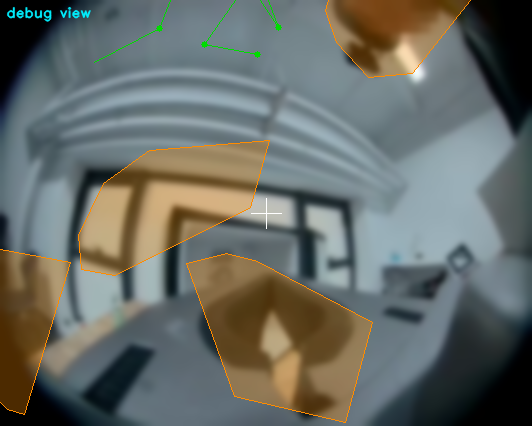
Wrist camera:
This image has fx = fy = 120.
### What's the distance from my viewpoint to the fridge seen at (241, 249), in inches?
20

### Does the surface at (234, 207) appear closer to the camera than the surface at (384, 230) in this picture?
yes

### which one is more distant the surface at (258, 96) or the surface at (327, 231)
surface at (327, 231)

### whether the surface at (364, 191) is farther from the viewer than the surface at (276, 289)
yes

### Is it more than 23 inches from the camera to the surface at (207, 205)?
yes

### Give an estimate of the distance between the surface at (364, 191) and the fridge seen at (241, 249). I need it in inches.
74

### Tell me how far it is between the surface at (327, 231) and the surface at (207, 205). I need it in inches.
56

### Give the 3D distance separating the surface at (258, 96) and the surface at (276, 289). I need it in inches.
36

